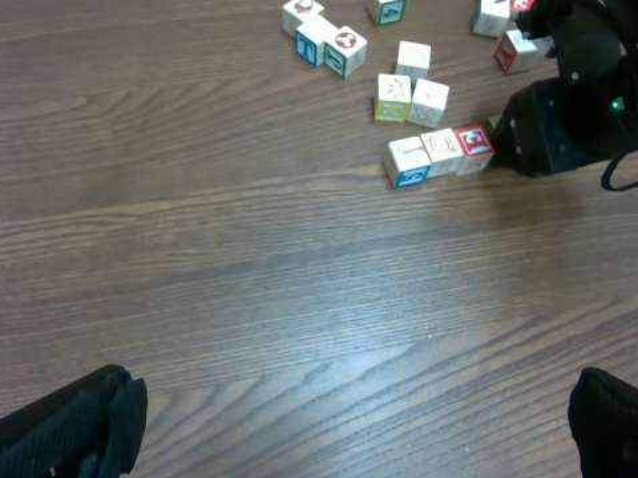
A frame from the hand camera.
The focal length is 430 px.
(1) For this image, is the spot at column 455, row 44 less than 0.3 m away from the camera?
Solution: No.
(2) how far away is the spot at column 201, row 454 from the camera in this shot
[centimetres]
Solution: 30.0 cm.
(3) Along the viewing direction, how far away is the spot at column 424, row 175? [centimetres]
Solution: 38.0 cm.
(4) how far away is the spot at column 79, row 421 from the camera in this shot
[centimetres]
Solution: 7.9 cm.
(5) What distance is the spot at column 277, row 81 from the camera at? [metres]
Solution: 0.429 m.
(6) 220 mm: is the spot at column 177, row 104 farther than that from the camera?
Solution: Yes.
